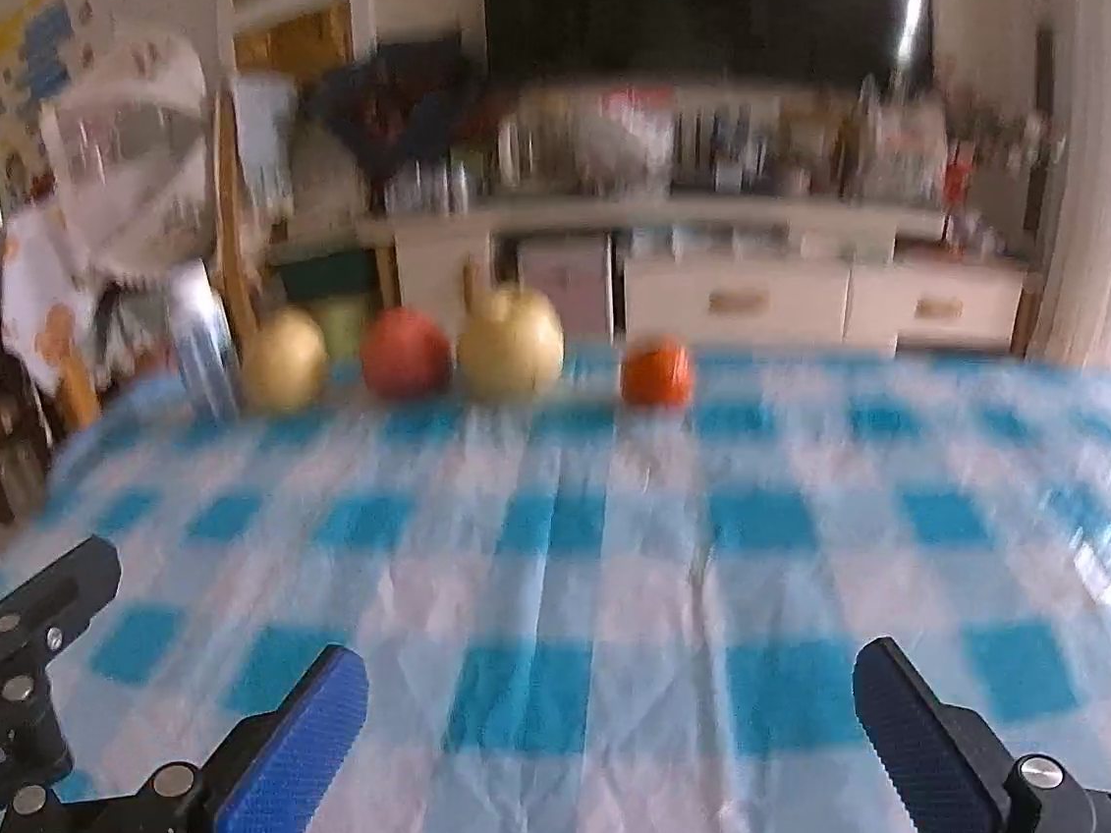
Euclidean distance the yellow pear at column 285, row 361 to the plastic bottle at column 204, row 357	9 centimeters
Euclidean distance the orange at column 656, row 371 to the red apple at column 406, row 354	19 centimeters
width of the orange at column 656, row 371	5 centimeters
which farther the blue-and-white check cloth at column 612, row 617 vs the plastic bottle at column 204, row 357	the plastic bottle
